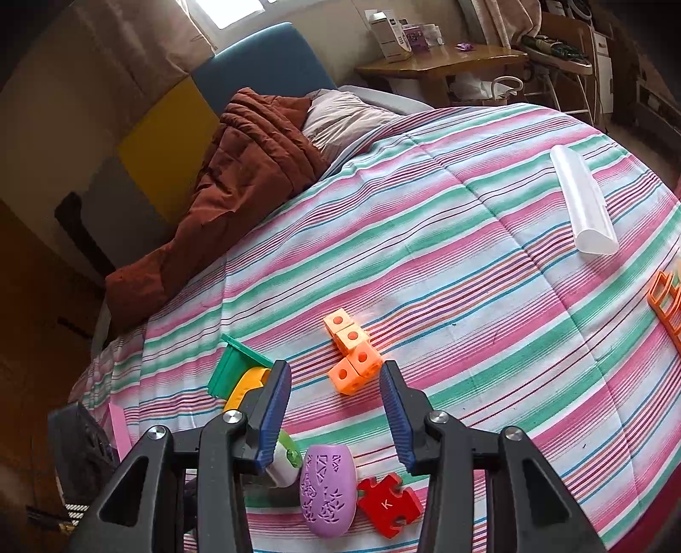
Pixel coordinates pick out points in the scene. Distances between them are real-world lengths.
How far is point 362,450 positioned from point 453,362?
0.092m

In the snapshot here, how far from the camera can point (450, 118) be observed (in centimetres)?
32.6

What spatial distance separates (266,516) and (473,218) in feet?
1.098

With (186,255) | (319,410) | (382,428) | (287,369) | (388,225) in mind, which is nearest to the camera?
(287,369)

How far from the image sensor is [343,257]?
0.272m

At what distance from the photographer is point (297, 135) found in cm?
38.4

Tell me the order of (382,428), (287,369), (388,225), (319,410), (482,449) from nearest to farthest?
(482,449) < (287,369) < (382,428) < (319,410) < (388,225)

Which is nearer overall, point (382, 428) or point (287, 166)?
point (382, 428)

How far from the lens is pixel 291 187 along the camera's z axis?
0.371 meters

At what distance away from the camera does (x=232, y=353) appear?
22.3cm

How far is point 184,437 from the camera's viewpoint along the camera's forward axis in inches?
2.59

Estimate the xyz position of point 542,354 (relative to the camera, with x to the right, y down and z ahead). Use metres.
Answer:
(0.150, 0.041, 0.141)

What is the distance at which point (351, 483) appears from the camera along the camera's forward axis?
0.457ft

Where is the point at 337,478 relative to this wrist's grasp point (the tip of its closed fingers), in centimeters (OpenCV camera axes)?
(0.1, 8.1, 1.1)

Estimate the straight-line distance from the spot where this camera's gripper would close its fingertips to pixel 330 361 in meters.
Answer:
0.090

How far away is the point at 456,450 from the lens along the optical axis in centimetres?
6.0

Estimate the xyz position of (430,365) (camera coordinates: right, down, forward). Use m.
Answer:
(0.071, 0.051, 0.179)

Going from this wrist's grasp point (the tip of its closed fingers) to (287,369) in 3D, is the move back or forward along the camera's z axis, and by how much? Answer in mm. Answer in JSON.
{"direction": "back", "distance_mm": 19}

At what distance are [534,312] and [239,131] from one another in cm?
50.6

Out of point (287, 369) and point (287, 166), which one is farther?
point (287, 166)

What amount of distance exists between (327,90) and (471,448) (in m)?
0.864

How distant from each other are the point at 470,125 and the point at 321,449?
0.454 metres

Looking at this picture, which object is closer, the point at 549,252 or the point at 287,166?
the point at 549,252

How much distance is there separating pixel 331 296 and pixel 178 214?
2.730ft

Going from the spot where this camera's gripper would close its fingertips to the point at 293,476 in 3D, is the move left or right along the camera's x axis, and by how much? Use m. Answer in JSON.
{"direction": "left", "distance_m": 0.030}

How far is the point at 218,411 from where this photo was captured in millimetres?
229

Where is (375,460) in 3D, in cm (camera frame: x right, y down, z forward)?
(2.9, 11.6, 15.8)
